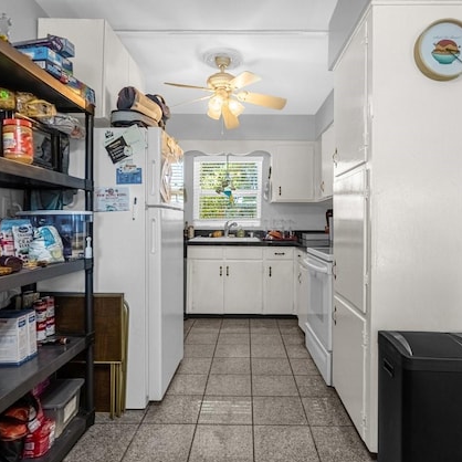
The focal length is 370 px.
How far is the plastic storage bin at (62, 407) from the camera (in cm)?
190.8
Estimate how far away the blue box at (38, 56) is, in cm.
166.2
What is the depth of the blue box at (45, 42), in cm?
172.1
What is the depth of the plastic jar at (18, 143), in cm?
146.7
